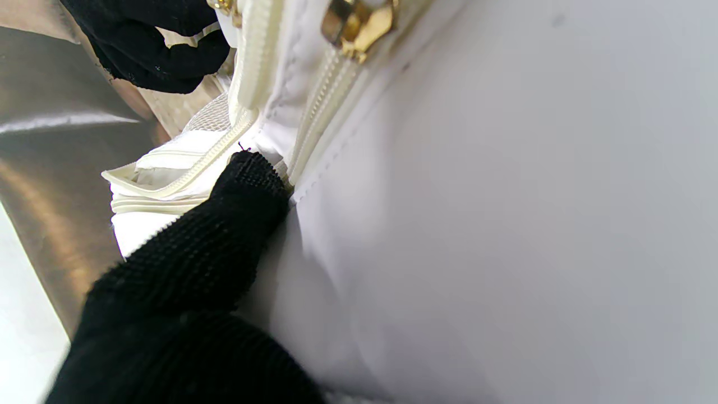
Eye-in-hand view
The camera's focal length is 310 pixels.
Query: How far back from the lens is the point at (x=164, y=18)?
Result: 18.2cm
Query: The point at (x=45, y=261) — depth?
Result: 33.6cm
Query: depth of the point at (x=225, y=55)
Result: 22.4cm
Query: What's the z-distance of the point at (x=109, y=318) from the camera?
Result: 5.1cm
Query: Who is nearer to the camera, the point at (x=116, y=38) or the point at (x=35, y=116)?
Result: the point at (x=116, y=38)
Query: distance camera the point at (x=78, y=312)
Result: 32.6cm
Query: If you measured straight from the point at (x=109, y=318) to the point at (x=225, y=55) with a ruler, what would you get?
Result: 22.4cm
